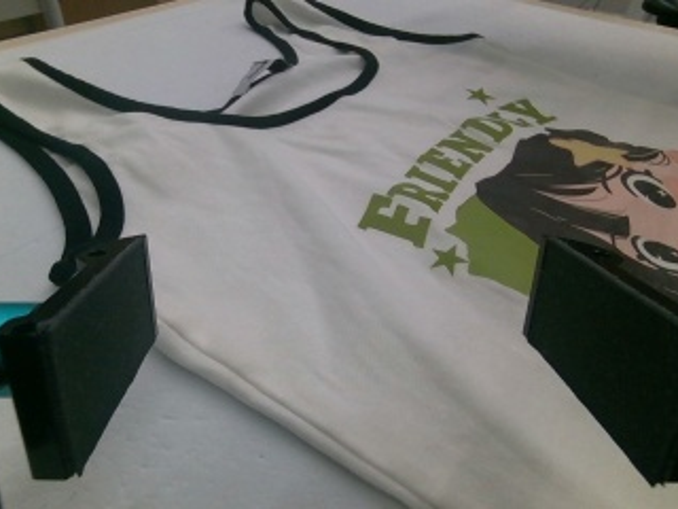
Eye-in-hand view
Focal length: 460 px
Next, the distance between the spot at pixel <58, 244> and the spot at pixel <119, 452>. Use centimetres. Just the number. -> 9.4
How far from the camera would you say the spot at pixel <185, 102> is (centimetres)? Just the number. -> 27.0
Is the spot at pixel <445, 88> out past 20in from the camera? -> no
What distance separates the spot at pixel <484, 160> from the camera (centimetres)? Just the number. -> 24.7
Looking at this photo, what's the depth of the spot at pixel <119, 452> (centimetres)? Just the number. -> 11.6
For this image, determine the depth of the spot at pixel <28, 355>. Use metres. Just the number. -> 0.058
